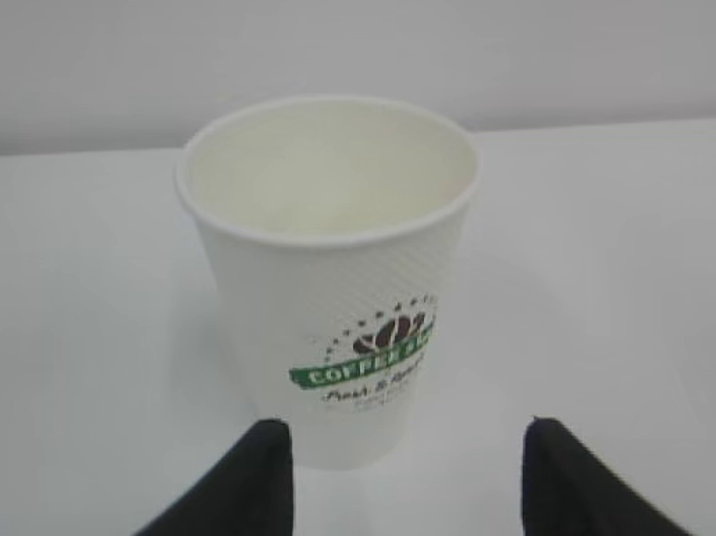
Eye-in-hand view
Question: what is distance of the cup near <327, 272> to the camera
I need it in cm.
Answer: Looks like 18.1 cm.

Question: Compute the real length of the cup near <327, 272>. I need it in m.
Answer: Roughly 0.114 m at its longest.

